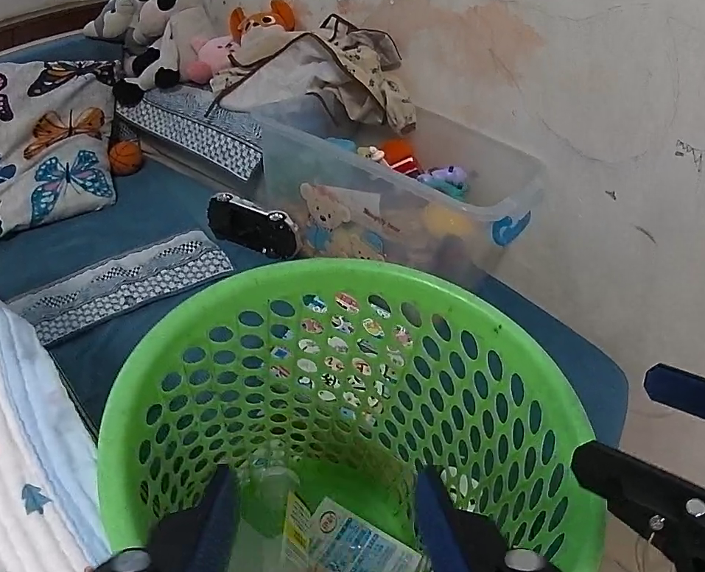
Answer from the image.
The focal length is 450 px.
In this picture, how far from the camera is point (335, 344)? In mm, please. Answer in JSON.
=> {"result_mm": 335}
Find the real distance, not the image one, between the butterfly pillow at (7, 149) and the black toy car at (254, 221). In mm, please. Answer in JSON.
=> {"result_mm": 630}
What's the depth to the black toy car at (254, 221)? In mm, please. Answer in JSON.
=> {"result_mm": 779}
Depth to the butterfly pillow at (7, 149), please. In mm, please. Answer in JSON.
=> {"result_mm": 773}
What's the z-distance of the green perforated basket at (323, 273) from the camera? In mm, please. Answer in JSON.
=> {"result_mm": 300}
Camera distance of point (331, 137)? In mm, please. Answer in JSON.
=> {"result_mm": 849}
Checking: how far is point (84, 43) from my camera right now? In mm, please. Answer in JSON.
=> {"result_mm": 959}
